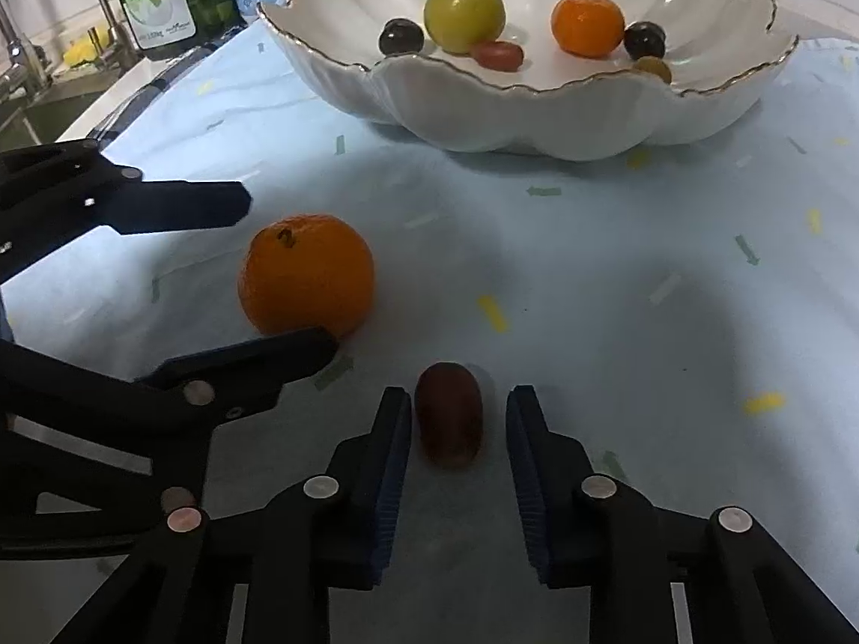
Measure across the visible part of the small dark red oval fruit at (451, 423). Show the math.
Physical size ≈ 3.1 cm
Endpoints: (443, 362), (458, 469)
Size in the image = √((458 - 443)² + (469 - 362)²) = 108 px
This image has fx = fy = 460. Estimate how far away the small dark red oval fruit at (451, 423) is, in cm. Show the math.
Distance from the camera = focal length × physical size / size in the image = 460 × 3.1 / 108 = 13.2 cm
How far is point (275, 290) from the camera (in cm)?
13.3
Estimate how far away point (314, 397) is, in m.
0.140
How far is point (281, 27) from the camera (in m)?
0.188
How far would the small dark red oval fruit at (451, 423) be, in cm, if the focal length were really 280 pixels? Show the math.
Distance from the camera = focal length × physical size / size in the image = 280 × 3.1 / 108 = 8.0 cm
